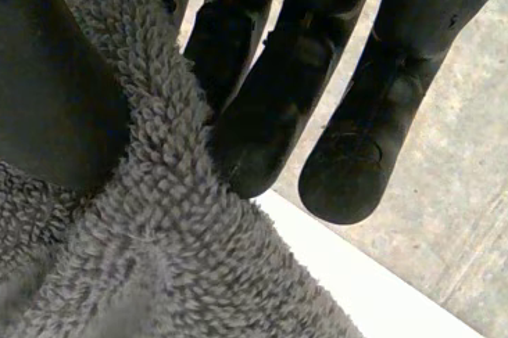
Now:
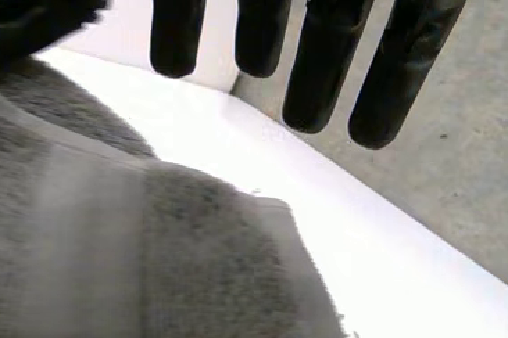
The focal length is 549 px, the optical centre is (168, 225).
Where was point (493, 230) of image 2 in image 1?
[375, 219]
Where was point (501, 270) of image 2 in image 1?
[385, 259]
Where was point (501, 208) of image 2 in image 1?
[382, 197]
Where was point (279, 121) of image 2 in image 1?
hidden
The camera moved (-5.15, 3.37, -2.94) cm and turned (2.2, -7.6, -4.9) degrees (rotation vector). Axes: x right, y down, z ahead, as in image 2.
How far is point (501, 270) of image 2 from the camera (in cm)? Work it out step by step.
Same point in image 1: (385, 259)
Lens distortion: small
With the camera's turn undone = (385, 259) rotated by (-2.2, 7.6, 4.9) degrees = (470, 306)
Shift in y = 306 − 270 = 36 px
Pixels from centre = 306 − 225 = 81 px
Depth = (focal length × move down − pixels from centre × move ahead) ÷ shift = (549 × 3.37 − 81 × (-2.94)) ÷ 36 = (1850.13 − (-238.14)) ÷ 36 = 2088.27 ÷ 36 = 58.0 cm
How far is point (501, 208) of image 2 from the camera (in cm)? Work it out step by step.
Same point in image 1: (382, 197)
Lens distortion: small
With the camera's turn undone = (382, 197) rotated by (-2.2, 7.6, 4.9) degrees = (472, 240)
Shift in y = 240 − 208 = 32 px
Pixels from centre = 240 − 225 = 15 px
Depth = (focal length × move down − pixels from centre × move ahead) ÷ shift = (549 × 3.37 − 15 × (-2.94)) ÷ 32 = (1850.13 − (-44.1)) ÷ 32 = 1894.23 ÷ 32 = 59.2 cm
